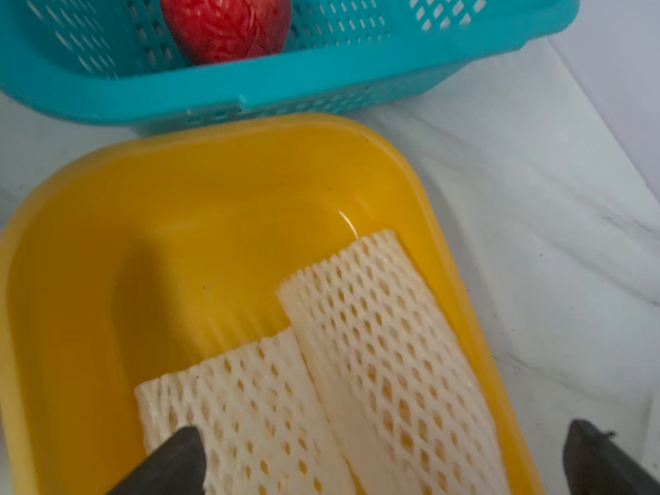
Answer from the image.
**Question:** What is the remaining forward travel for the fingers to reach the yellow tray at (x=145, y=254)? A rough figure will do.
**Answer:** 101 millimetres

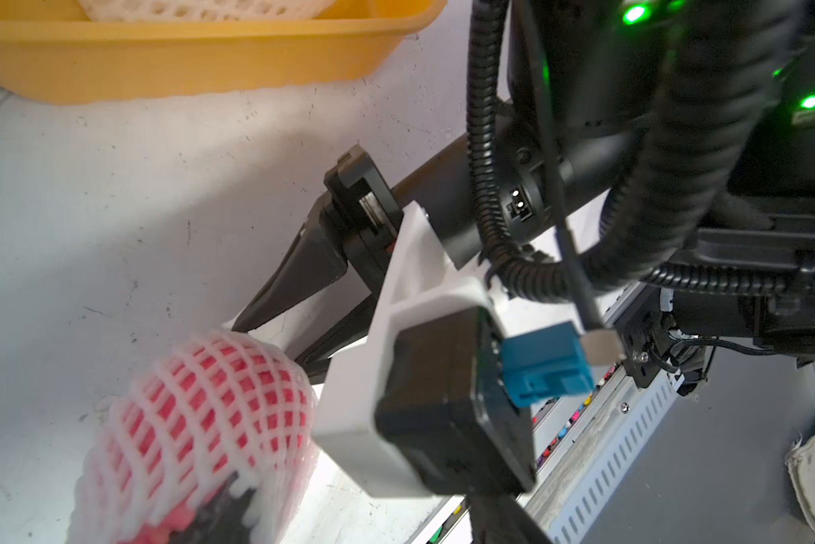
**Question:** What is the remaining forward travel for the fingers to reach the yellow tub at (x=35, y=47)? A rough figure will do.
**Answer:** 73 millimetres

